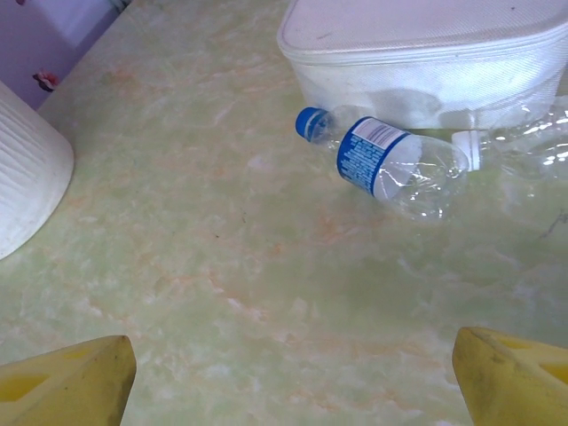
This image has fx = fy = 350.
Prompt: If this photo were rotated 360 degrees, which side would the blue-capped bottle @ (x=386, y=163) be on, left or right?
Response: right

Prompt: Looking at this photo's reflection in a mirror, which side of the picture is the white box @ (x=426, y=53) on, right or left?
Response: left

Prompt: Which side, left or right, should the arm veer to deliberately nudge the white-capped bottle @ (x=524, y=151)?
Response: right

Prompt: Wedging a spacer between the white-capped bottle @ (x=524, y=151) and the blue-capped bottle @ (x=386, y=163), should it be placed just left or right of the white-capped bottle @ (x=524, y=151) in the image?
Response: left

